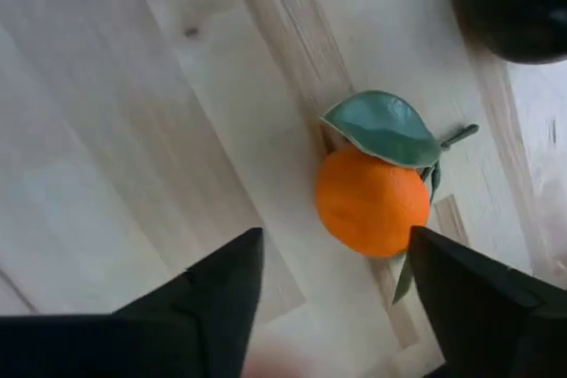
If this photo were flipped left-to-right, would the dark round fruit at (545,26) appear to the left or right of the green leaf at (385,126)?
Left.
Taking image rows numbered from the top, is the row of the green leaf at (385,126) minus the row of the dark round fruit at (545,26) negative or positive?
Positive.
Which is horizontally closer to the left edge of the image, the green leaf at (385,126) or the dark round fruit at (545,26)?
The green leaf.
